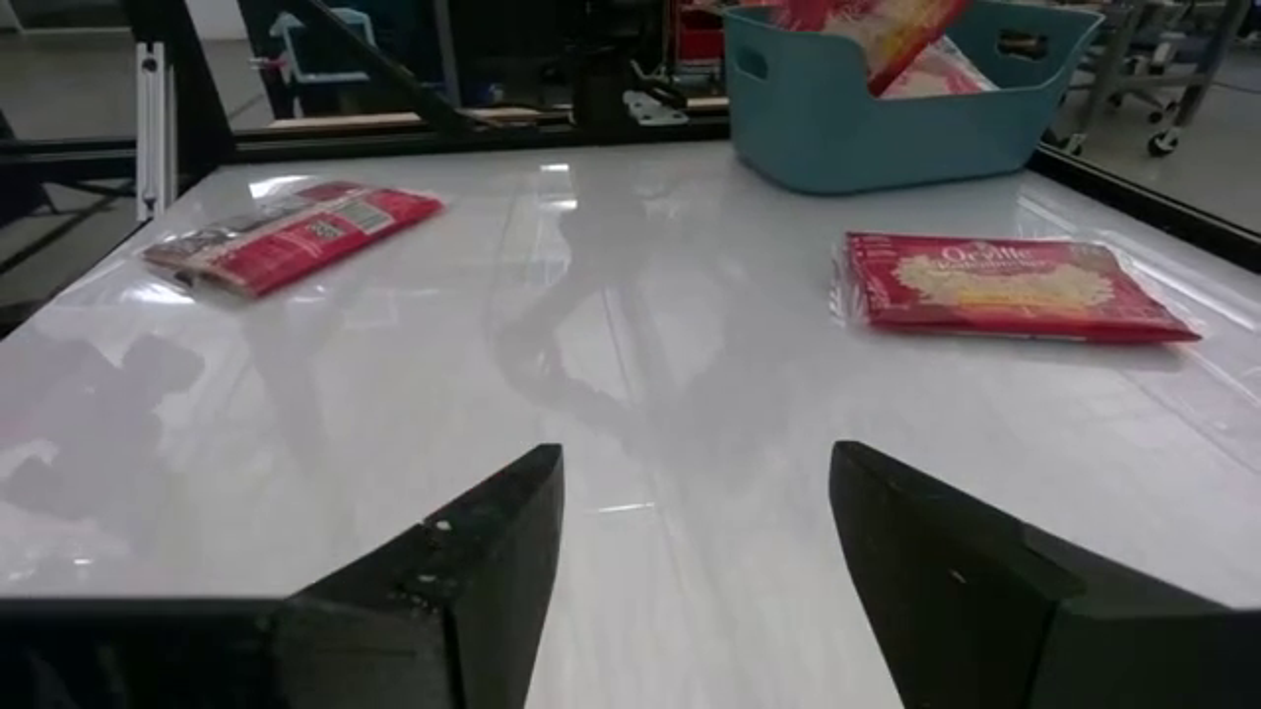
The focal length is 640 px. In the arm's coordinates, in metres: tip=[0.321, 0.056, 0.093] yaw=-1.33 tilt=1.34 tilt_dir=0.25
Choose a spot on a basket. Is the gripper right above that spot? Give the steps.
Basket: pixel (834, 140)
Where the gripper would land: below the image
Gap right in the image ≈ 0.133 m
Gap up in the image ≈ 0.394 m
Image right, in the arm's axes = (cos(yaw), sin(yaw)) = (cos(-1.33), sin(-1.33)) = (0.238, -0.971)
Image up, in the arm's axes = (-sin(yaw), cos(yaw)) = (0.971, 0.238)
Move = gap right × image right + gap up × image up = 0.133 × (0.238, -0.971) + 0.394 × (0.971, 0.238) = (0.414, -0.035) m
Goal = tip + move = (0.321, 0.056) + (0.414, -0.035) = (0.735, 0.021) m
Distance to move = √(0.414² + (-0.035)²) = 0.415 m
Lined up (within 0.02 m)? 0.415 ≥ 0.02, so no
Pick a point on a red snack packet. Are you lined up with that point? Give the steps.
Red snack packet: pixel (982, 286)
Where the gripper would land: below the image
Gap right in the image ≈ 0.175 m
Gap up in the image ≈ 0.231 m
Image right, in the arm's axes = (cos(yaw), sin(yaw)) = (cos(-1.33), sin(-1.33)) = (0.238, -0.971)
Image up, in the arm's axes = (-sin(yaw), cos(yaw)) = (0.971, 0.238)
Move = gap right × image right + gap up × image up = 0.175 × (0.238, -0.971) + 0.231 × (0.971, 0.238) = (0.266, -0.115) m
Goal = tip + move = (0.321, 0.056) + (0.266, -0.115) = (0.587, -0.059) m
Distance to move = √(0.266² + (-0.115)²) = 0.290 m
Lined up (within 0.02 m)? 0.290 ≥ 0.02, so no
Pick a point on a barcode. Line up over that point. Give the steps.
Barcode: pixel (357, 209)
Where the gripper would land: below the image
Gap right in the image ≈ -0.207 m
Gap up in the image ≈ 0.344 m
Image right, in the arm's axes = (cos(yaw), sin(yaw)) = (cos(-1.33), sin(-1.33)) = (0.238, -0.971)
Image up, in the arm's axes = (-sin(yaw), cos(yaw)) = (0.971, 0.238)
Move = gap right × image right + gap up × image up = -0.207 × (0.238, -0.971) + 0.344 × (0.971, 0.238) = (0.285, 0.283) m
Goal = tip + move = (0.321, 0.056) + (0.285, 0.283) = (0.606, 0.339) m
Distance to move = √(0.285² + 0.283²) = 0.402 m
Lined up already (within 0.02 m)? 0.402 ≥ 0.02, so no
